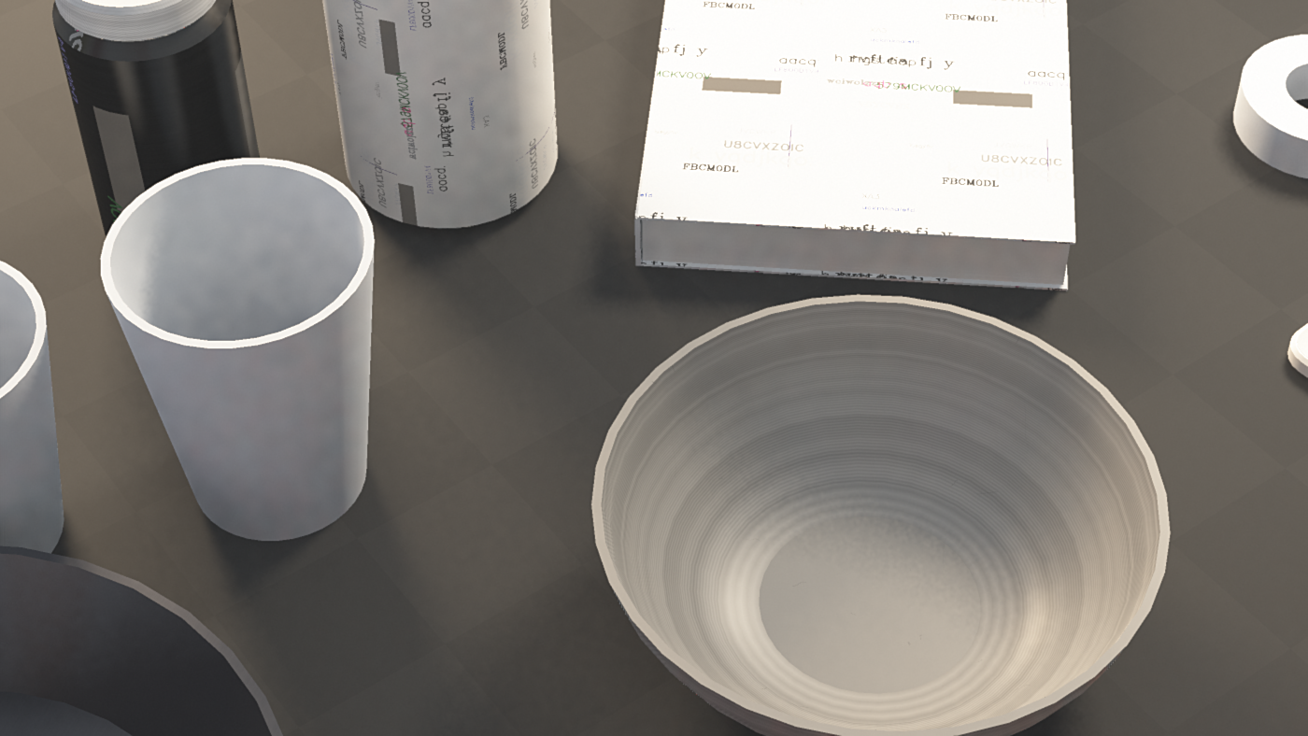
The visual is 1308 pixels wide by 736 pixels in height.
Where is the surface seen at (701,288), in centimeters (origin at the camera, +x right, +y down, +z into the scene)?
(1.8, -3.0, 89.8)

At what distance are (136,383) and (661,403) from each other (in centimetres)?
20.2

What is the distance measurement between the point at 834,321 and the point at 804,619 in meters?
0.103

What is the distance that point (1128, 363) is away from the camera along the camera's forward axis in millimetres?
870

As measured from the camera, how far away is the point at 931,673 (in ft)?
2.536

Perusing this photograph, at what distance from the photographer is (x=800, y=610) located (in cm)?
79.1

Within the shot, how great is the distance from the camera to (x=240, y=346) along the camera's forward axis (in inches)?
28.74

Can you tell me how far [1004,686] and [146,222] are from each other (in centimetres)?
31.3

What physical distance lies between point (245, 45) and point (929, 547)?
1.235 feet

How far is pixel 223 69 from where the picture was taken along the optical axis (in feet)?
2.782

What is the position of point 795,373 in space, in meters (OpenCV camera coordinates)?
(0.048, 0.002, 0.822)

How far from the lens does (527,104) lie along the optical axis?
889mm

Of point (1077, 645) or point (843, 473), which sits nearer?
point (1077, 645)

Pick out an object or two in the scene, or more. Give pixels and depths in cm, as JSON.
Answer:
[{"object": "bowl", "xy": [879, 520], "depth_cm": 81.6}]

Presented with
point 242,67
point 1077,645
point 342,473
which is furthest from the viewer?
point 242,67

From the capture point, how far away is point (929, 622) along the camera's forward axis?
78.7 cm

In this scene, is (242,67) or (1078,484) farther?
(242,67)

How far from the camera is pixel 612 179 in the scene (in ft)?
3.082
